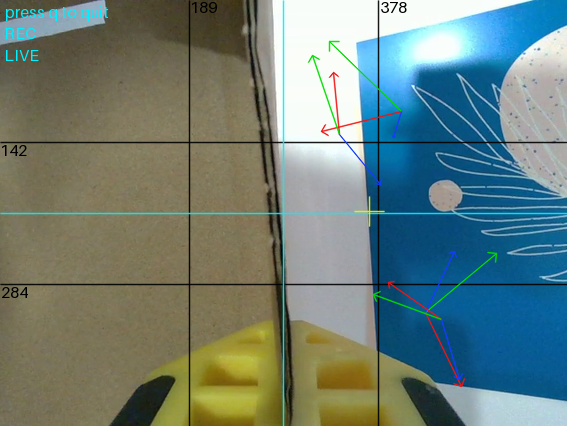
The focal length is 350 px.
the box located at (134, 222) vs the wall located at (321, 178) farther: the wall
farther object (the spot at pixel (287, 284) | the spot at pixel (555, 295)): the spot at pixel (287, 284)
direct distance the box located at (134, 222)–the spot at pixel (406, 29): 15.4 in
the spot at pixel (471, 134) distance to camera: 14.8 in
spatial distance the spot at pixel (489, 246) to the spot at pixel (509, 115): 5.6 in
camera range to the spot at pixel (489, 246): 15.1 in
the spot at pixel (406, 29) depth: 15.3 in
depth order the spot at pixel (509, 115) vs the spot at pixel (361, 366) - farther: the spot at pixel (509, 115)
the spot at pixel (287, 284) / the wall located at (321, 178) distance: 6.1 in
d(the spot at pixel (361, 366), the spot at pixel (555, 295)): 15.9 in
